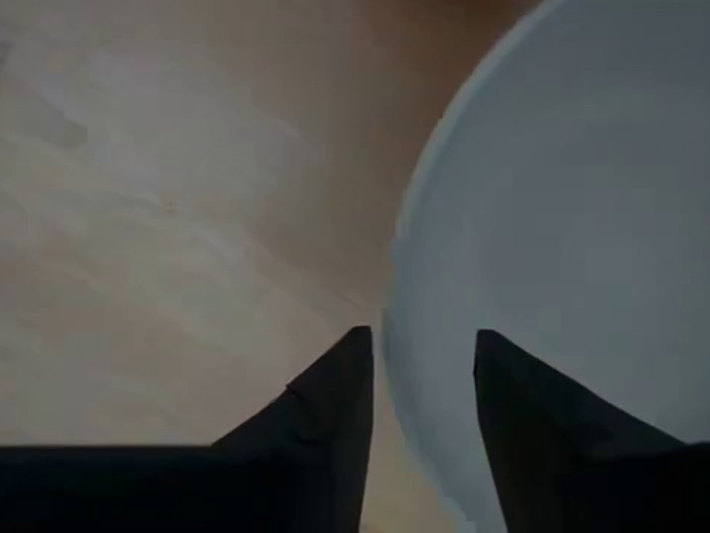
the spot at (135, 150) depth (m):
0.168
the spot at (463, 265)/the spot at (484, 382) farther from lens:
spot at (463, 265)
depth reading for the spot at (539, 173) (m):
0.155
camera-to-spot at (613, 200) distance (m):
0.158
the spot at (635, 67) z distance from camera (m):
0.142
